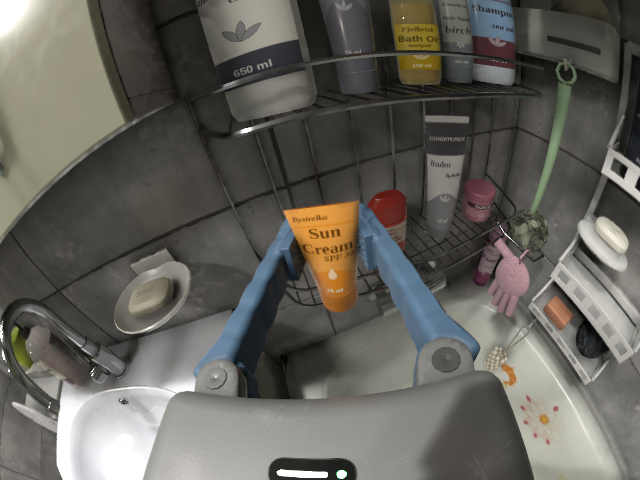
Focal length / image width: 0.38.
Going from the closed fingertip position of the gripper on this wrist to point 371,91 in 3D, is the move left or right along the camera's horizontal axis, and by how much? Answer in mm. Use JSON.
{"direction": "right", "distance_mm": 43}

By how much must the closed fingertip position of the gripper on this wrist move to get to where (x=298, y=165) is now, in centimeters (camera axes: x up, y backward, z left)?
(9.0, -13.3, 3.5)

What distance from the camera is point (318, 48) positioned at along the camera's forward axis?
0.222 metres

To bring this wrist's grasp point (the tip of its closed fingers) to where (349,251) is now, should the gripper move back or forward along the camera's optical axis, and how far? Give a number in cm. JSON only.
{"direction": "back", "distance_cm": 2.6}

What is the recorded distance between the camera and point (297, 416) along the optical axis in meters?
0.048

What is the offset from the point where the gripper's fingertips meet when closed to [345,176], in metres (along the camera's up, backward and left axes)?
(0.084, -0.165, -0.030)

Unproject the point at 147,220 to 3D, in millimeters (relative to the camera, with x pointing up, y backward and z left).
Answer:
(27, -280, 240)

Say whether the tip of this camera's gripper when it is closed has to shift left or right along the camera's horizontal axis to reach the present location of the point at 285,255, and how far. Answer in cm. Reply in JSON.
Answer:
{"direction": "left", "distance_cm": 2.7}

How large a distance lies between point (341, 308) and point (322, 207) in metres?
0.085

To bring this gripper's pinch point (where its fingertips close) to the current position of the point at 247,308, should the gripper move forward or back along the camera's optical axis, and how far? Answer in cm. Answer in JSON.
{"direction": "back", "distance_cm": 7.1}

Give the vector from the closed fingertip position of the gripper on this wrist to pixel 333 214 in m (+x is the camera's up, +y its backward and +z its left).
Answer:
(0.007, 0.040, -0.001)

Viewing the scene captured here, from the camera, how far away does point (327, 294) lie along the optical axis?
17.1cm

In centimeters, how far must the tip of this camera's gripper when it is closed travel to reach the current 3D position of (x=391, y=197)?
14.6

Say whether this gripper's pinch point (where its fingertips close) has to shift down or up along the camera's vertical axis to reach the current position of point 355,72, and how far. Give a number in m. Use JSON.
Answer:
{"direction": "up", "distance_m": 0.148}

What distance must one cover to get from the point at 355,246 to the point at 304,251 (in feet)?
0.106

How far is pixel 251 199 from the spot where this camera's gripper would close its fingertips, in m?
0.181

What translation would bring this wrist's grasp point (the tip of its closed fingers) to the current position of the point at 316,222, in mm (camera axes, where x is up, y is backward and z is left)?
(3, 36, 9)

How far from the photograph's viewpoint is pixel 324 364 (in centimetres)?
56.3

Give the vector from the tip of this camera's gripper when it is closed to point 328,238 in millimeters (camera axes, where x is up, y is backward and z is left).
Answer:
(-7, 32, 2)

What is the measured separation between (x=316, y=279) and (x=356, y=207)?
6.1 centimetres
